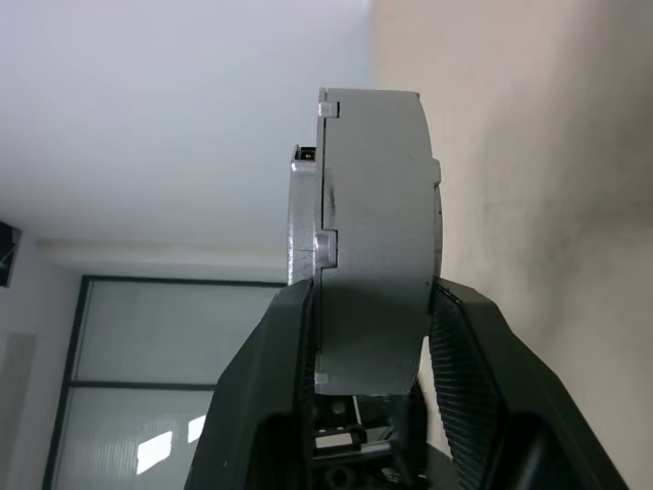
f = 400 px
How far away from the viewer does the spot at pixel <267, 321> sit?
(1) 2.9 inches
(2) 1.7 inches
(1) 2.9 inches
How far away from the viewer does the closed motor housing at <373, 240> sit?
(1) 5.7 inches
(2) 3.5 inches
(2) 3.5 inches
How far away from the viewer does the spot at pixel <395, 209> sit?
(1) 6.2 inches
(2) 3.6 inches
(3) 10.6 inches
(2) 3.6 inches
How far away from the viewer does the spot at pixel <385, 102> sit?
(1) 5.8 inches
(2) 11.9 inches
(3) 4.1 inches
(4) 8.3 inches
(3) 4.1 inches
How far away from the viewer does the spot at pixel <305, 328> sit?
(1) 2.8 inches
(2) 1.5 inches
(1) 2.8 inches
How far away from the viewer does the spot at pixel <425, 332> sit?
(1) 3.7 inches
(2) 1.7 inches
(1) 3.7 inches
